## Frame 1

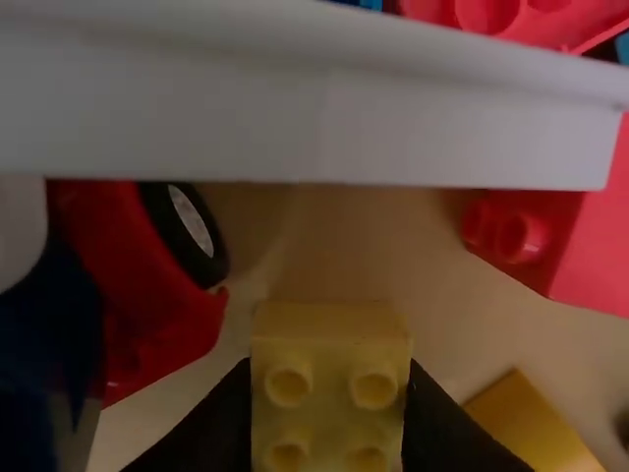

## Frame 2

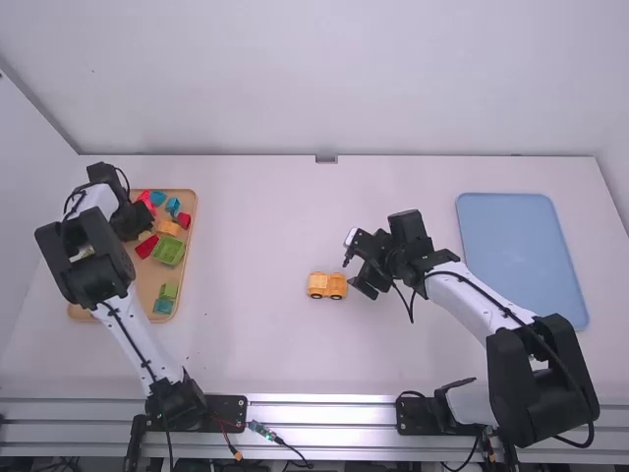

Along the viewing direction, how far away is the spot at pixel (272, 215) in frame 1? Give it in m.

Around 0.089m

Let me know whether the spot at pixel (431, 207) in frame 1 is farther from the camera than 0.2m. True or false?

False

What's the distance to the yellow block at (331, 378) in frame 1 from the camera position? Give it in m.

Around 0.079m

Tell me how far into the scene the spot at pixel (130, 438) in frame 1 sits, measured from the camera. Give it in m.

Around 0.102m

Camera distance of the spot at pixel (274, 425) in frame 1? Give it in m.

Around 0.080m

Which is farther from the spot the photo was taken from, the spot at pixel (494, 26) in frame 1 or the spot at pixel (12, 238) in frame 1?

The spot at pixel (494, 26) in frame 1

